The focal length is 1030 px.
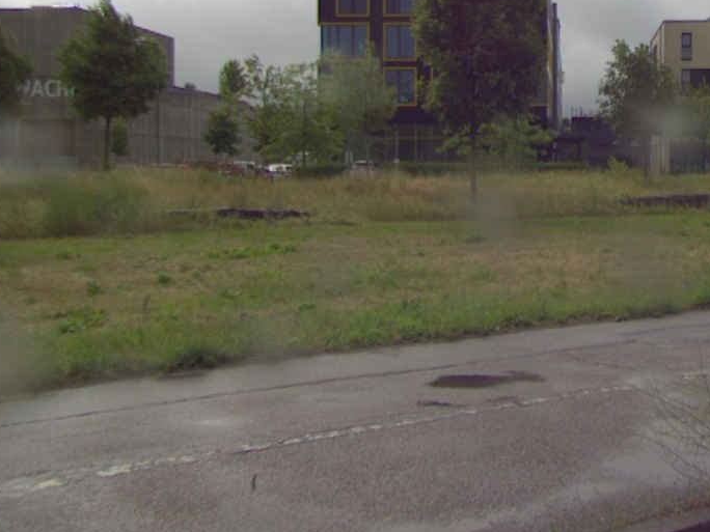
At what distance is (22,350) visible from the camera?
735 cm

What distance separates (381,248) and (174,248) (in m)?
3.34

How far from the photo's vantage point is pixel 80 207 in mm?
21008

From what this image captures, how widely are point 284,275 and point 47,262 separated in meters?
3.83

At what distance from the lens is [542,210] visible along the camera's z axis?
26.7 m

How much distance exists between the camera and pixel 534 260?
13.3m

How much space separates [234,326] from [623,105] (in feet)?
125

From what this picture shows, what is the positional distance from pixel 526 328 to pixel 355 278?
3568mm

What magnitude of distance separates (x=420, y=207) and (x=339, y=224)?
15.4 ft

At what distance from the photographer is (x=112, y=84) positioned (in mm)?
52738

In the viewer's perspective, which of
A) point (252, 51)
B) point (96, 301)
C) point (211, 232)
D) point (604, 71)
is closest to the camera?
point (96, 301)

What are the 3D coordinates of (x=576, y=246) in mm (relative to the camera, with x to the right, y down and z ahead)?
(3441, -269, 15681)

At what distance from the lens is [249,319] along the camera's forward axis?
8570mm

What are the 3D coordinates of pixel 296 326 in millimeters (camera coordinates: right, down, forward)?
(-430, 448, 8402)

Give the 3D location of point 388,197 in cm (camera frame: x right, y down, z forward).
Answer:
(88, -162, 2552)

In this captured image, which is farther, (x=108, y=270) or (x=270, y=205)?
(x=270, y=205)

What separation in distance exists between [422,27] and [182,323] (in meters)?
17.7

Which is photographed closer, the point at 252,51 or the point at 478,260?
the point at 478,260

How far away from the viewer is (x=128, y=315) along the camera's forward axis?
9.28m

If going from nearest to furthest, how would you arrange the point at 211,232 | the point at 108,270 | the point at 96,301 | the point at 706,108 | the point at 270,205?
the point at 96,301 < the point at 108,270 < the point at 211,232 < the point at 270,205 < the point at 706,108

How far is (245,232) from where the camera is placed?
1984 centimetres

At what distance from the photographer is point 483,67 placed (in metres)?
25.7

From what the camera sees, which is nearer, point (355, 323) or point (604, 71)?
point (355, 323)
